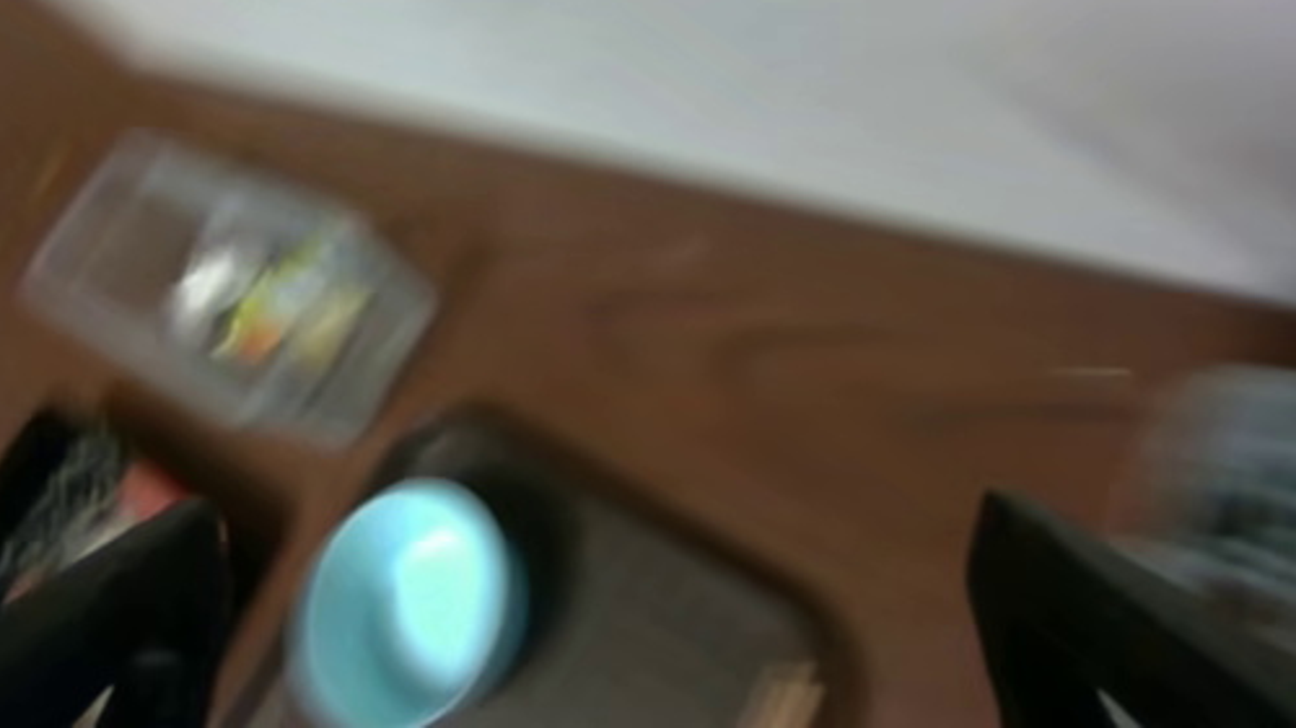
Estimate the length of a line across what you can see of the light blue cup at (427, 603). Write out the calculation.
Actual span ≈ 12.5 cm
Edge pixels: (301, 603), (524, 603)
Span in pixels = 524 − 301 = 223 px
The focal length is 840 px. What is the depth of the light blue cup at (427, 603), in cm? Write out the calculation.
Distance from the camera = focal length × actual span ÷ span in pixels = 840 × 12.5 ÷ 223 = 47.1 cm
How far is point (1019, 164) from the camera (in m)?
0.368
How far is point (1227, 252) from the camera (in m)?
0.355
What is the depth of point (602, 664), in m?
0.421
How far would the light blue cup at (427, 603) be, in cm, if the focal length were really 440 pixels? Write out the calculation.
Distance from the camera = focal length × actual span ÷ span in pixels = 440 × 12.5 ÷ 223 = 24.7 cm
